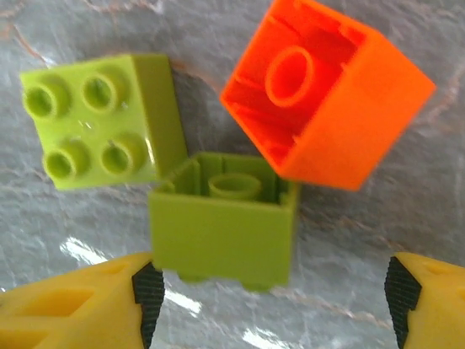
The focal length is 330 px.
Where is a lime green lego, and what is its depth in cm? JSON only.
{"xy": [105, 115], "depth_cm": 8.0}
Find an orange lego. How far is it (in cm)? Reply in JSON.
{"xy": [326, 113], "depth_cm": 6.2}
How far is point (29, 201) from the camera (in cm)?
11.5
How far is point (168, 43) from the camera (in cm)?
9.3
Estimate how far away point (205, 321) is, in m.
0.117
